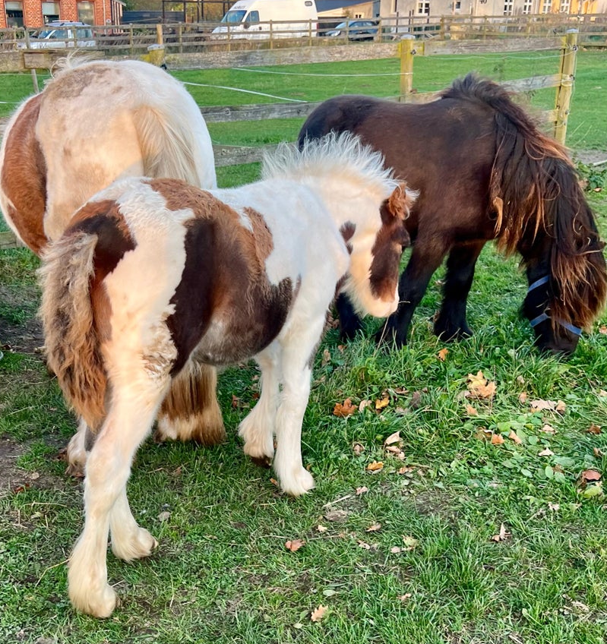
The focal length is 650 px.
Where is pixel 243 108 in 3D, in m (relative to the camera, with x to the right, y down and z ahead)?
(-0.67, -2.40, 7.31)

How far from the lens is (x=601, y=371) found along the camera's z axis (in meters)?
4.47

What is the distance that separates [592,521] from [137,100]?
307cm

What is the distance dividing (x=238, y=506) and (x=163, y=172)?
1738 mm

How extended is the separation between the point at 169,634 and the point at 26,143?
2542 mm

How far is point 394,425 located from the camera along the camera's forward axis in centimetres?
389

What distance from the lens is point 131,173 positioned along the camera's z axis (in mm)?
3295

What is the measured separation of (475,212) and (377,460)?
6.41 feet

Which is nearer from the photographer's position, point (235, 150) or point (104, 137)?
point (104, 137)

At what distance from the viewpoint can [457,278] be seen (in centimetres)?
495

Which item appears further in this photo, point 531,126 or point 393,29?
point 393,29

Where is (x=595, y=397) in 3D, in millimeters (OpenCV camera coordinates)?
(1878, 487, 4199)

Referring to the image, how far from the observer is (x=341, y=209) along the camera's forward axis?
134 inches

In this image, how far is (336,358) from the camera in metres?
4.63

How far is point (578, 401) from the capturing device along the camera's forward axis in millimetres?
4191

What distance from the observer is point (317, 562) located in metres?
2.93

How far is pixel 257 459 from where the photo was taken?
11.8 feet

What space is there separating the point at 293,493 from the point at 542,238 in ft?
8.45

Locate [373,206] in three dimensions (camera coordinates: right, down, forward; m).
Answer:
(0.37, -0.61, 3.45)

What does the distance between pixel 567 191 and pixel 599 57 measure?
27.7m

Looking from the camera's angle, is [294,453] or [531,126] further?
[531,126]

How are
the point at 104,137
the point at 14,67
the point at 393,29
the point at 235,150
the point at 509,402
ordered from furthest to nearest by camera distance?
1. the point at 393,29
2. the point at 14,67
3. the point at 235,150
4. the point at 509,402
5. the point at 104,137

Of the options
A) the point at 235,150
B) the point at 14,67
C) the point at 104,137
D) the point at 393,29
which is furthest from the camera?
the point at 393,29
